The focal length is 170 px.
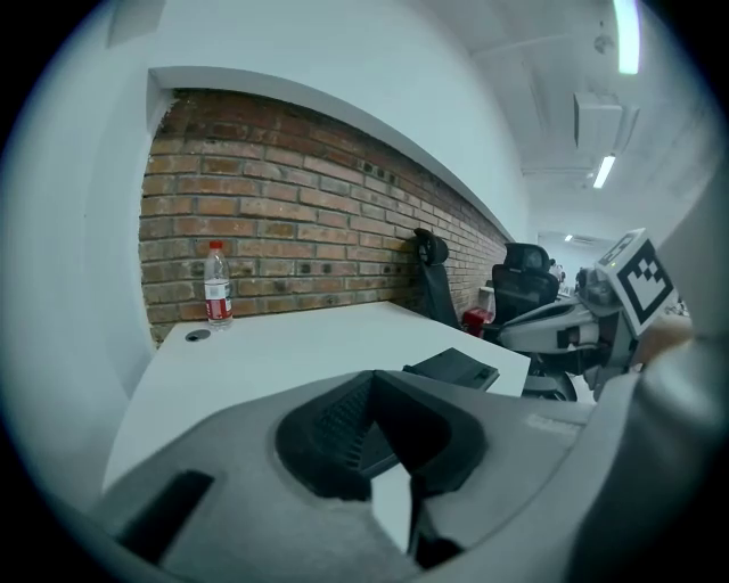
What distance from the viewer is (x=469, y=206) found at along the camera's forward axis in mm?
1205

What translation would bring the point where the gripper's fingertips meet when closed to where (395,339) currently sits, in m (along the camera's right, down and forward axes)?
(0.064, 0.083, 0.339)

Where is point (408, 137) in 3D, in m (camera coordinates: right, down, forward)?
(0.145, -0.564, 0.508)

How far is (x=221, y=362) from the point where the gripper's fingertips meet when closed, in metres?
0.344

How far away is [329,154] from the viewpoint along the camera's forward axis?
1.656 feet

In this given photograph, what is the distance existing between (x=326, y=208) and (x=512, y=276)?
1.205m

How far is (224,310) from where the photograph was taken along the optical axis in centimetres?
35.7

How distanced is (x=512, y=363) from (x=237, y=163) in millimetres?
915

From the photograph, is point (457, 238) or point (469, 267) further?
point (469, 267)

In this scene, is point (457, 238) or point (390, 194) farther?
point (457, 238)

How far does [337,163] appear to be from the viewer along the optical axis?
531mm

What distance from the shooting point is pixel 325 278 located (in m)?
0.606

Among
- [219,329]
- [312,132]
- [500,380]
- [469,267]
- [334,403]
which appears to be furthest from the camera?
[469,267]

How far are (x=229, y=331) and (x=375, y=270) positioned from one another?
0.569 m

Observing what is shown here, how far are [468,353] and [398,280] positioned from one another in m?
0.503

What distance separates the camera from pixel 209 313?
13.39 inches

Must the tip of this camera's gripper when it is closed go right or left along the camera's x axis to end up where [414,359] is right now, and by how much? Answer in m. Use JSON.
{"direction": "right", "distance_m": 0.093}

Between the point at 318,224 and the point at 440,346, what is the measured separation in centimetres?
52.9

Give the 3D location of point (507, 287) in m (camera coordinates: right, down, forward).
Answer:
(0.984, -0.011, 1.035)

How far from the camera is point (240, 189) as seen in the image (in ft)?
1.248

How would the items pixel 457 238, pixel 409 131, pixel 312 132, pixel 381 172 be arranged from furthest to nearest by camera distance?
pixel 457 238 > pixel 381 172 > pixel 409 131 > pixel 312 132

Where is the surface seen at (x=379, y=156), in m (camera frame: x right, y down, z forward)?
(0.045, -0.561, 0.623)

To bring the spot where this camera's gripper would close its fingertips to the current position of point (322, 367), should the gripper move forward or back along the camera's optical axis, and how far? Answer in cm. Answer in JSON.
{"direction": "forward", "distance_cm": 20.1}

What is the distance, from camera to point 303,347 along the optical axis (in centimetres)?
36.6

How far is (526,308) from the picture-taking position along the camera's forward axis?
930 millimetres

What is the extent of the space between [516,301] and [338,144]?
1386mm

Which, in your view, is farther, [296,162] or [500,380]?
[296,162]
